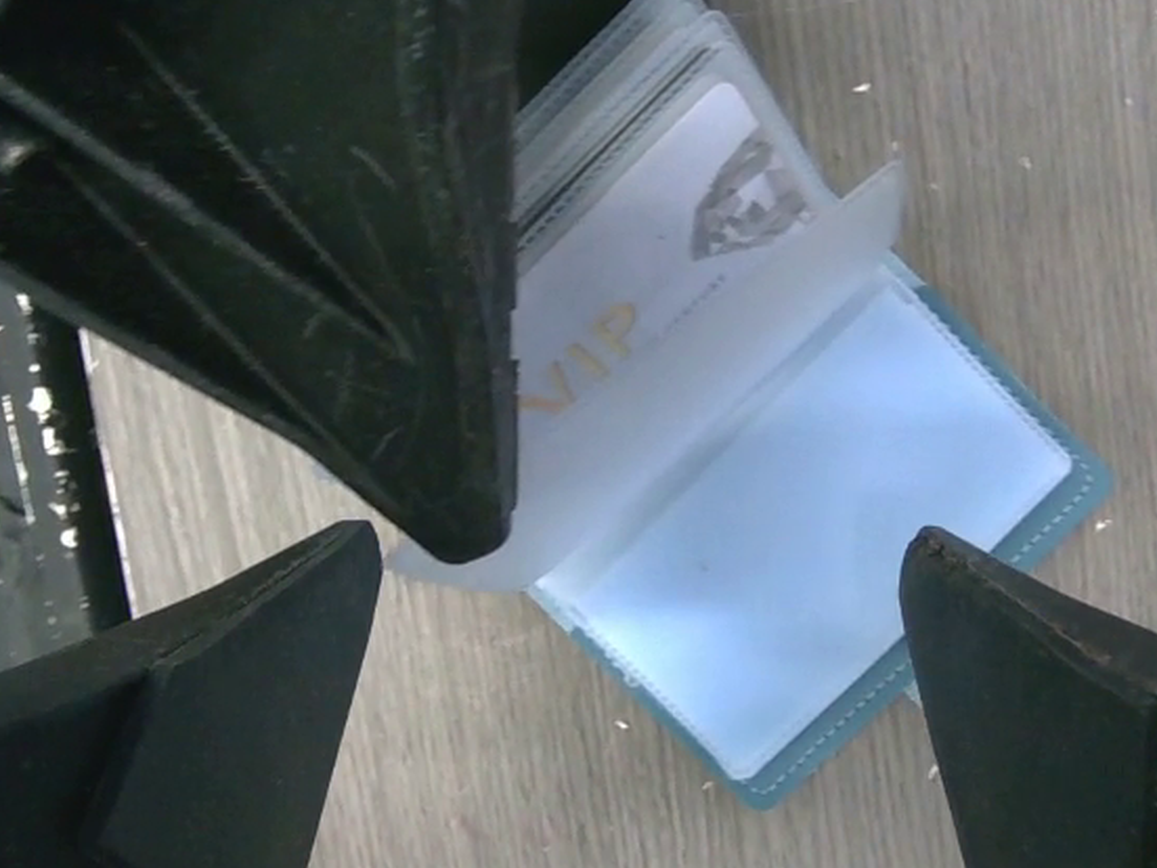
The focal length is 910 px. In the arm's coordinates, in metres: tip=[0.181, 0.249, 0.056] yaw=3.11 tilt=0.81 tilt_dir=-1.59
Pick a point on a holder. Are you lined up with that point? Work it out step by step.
Holder: pixel (822, 529)
Where the gripper would land if lowered straight down: (635, 514)
Error right in the picture ≈ 0.038 m
Error up in the picture ≈ -0.004 m
Picture right, in the arm's axes = (cos(yaw), sin(yaw)) = (cos(3.11), sin(3.11)) = (-1.000, 0.032)
Picture up, in the arm's axes = (-sin(yaw), cos(yaw)) = (-0.032, -1.000)
Move = error right · picture right + error up · picture up = 0.038 · (-1.000, 0.032) + (-0.004) · (-0.032, -1.000) = (-0.038, 0.005) m
Target = tip + move = (0.181, 0.249) + (-0.038, 0.005) = (0.143, 0.254) m
Distance to move = √((-0.038)² + 0.005²) = 0.038 m
Lined up (within 0.02 m)? 0.038 ≥ 0.02, so no
